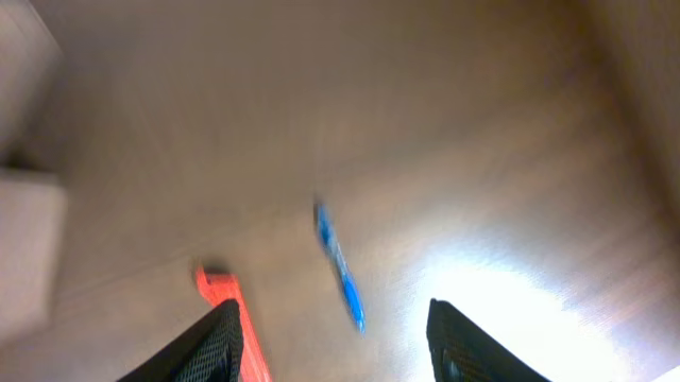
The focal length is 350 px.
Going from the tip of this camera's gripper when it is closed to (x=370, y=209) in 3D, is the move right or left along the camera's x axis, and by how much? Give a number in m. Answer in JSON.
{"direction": "right", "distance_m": 0.037}

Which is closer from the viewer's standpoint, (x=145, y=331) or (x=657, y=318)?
(x=145, y=331)

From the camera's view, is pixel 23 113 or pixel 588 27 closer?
pixel 23 113

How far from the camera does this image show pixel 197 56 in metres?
0.370

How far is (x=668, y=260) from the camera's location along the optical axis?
16.95 inches

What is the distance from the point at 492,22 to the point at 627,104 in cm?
20.4

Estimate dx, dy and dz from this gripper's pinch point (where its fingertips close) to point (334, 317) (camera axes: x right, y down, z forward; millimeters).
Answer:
(-3, 104, 279)

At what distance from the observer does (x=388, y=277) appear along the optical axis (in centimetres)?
38.3

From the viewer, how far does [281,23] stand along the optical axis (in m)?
0.383

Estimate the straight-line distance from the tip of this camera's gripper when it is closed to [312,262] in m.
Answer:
0.284

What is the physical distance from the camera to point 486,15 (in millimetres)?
415

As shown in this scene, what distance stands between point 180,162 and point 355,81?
0.691ft

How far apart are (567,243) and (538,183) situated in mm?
82

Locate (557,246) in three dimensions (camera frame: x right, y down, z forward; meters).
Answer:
(0.265, 0.068, 0.412)

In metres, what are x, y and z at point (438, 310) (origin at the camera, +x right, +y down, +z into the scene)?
(0.026, 0.031, 0.087)

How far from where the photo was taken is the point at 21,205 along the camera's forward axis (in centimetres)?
34.0

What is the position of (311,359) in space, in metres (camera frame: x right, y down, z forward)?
(-0.027, 0.182, 0.369)

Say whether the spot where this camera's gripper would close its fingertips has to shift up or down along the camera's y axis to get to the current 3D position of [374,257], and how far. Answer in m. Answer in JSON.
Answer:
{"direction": "down", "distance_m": 0.040}

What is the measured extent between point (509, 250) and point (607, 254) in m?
0.131

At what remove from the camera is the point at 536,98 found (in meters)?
0.418

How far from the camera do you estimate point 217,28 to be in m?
0.374

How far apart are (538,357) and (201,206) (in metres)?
0.421

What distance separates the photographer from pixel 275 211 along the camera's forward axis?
371 mm

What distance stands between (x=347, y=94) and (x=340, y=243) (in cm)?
16.6
